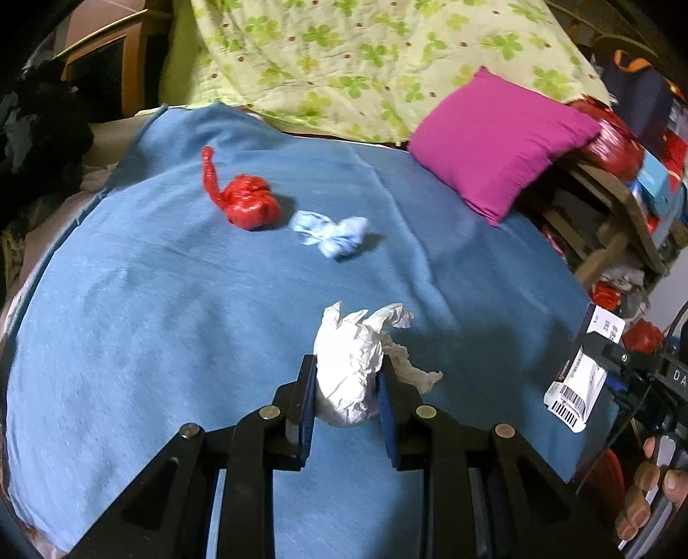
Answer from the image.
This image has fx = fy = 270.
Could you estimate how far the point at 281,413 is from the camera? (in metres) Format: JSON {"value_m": 0.076}
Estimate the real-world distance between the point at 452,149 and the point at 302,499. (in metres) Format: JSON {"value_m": 0.621}
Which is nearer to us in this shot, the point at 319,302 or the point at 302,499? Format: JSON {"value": "point at 302,499"}
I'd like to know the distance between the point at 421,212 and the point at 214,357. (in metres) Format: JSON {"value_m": 0.344}
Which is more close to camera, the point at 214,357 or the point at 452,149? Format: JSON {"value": "point at 214,357"}
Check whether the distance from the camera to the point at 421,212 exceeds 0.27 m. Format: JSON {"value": true}
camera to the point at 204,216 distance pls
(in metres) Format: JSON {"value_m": 0.287}
